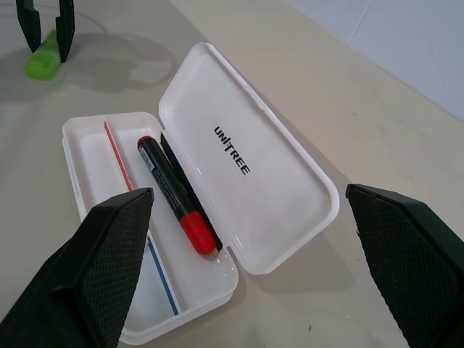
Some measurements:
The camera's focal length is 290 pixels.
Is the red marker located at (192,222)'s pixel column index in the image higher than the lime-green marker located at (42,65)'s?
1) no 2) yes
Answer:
2
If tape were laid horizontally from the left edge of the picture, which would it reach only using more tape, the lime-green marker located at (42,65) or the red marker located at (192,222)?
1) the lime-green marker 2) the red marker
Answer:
2
